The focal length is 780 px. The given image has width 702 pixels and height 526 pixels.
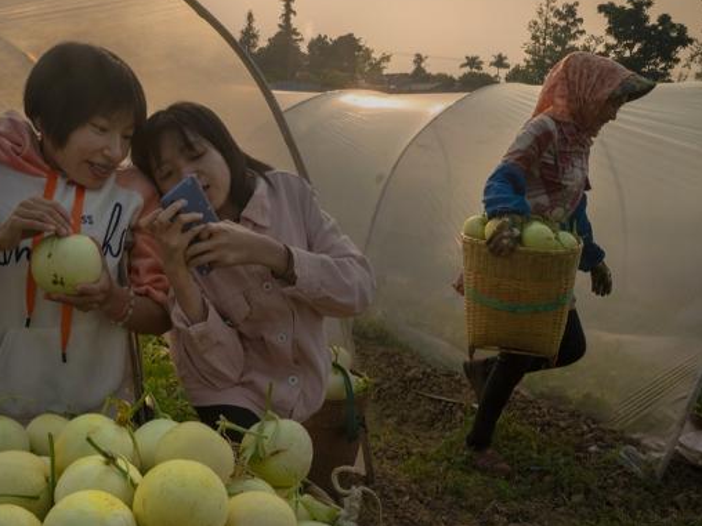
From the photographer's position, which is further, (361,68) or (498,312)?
(361,68)

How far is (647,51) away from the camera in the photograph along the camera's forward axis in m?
35.0

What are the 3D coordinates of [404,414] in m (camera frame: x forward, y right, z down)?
(5.87, 0.40, 1.15)

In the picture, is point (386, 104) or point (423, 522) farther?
point (386, 104)

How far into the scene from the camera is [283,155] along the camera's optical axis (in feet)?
12.8

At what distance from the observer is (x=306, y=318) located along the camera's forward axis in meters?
2.69

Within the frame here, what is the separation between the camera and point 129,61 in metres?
3.56

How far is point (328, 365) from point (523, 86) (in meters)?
5.49

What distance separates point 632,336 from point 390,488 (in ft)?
7.06

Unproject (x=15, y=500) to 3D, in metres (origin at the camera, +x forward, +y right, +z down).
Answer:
(1.33, -0.59, 0.42)

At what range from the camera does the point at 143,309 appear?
7.59 ft

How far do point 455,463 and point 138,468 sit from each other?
12.1 feet

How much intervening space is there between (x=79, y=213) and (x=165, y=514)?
4.10ft

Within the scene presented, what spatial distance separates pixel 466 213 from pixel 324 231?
443cm

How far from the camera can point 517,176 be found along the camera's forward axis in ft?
13.6

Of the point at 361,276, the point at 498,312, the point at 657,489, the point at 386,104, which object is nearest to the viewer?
the point at 361,276

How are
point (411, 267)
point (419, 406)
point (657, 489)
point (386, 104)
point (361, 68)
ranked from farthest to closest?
point (361, 68) > point (386, 104) > point (411, 267) > point (419, 406) > point (657, 489)

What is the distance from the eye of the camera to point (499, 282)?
3947 millimetres

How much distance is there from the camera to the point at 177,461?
4.33 feet

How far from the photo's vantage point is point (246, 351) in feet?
8.71

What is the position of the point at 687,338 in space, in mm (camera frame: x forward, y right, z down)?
(5057, 2118, 482)

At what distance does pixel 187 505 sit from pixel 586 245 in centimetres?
391
